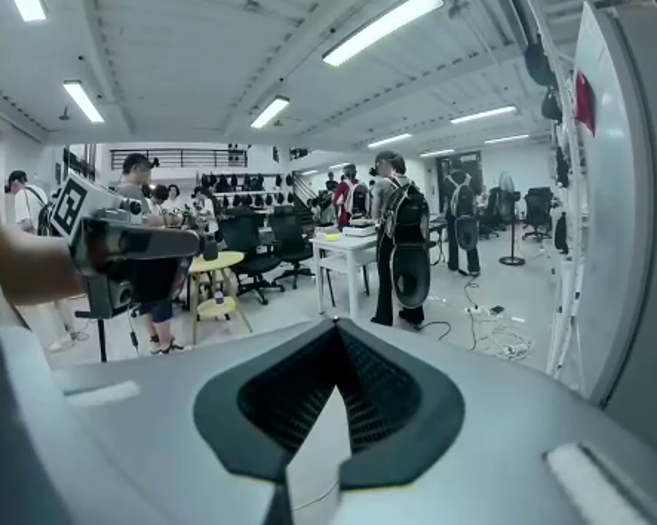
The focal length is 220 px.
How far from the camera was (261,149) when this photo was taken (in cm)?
410.3

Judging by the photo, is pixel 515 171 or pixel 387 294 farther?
pixel 515 171

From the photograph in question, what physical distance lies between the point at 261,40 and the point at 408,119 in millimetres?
3270

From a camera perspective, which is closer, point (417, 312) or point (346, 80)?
point (417, 312)

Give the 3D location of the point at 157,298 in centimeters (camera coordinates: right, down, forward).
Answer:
(-20.6, 5.2, 24.4)

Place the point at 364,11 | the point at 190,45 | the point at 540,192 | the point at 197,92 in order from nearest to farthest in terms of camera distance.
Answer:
1. the point at 364,11
2. the point at 190,45
3. the point at 197,92
4. the point at 540,192

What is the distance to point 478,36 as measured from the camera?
1348mm

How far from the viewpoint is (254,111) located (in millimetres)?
3062

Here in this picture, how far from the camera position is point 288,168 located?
167.58 inches

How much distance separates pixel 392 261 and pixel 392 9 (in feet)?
6.238

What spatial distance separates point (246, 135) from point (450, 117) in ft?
13.680

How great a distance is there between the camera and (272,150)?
4.166 meters

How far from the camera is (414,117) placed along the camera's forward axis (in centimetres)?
370.1

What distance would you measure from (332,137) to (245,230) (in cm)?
273.2

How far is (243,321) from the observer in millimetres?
2313

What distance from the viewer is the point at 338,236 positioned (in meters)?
2.069

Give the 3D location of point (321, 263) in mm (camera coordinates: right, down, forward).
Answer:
(-73, 9, 2208)

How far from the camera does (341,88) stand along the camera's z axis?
2.752 metres

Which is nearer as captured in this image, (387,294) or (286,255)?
(387,294)

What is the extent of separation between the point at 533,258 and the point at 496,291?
1532 millimetres

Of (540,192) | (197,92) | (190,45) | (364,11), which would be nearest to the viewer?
(364,11)

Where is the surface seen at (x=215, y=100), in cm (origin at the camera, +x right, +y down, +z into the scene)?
(-183.7, -244.5, 273.6)

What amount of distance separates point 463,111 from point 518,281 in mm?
3339
